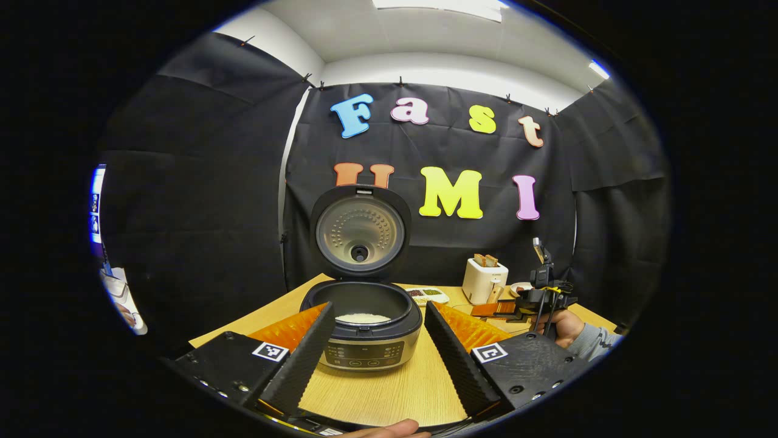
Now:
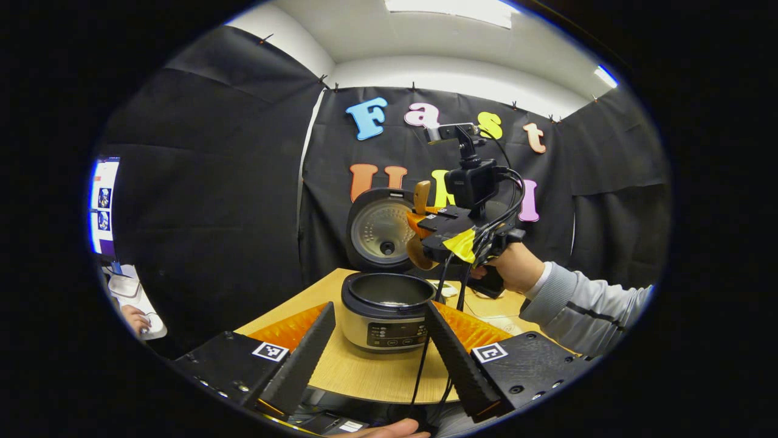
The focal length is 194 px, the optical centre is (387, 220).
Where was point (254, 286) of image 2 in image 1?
[238, 291]
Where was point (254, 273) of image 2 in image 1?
[238, 278]
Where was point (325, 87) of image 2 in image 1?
[310, 86]
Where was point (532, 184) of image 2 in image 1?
[530, 179]
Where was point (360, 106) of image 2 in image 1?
[344, 103]
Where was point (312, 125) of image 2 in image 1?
[295, 125]
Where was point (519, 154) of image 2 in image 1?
[515, 149]
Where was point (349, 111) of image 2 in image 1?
[333, 108]
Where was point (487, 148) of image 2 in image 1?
[480, 142]
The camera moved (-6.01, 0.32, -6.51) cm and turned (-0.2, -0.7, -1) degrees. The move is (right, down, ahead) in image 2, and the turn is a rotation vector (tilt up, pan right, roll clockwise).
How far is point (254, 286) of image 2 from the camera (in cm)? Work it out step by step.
In image 1: (238, 291)
Lens distortion: too large to triangulate
Depth ≈ 79.0 cm
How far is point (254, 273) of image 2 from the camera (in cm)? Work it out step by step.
In image 1: (238, 278)
Lens distortion: too large to triangulate
Depth ≈ 80.4 cm
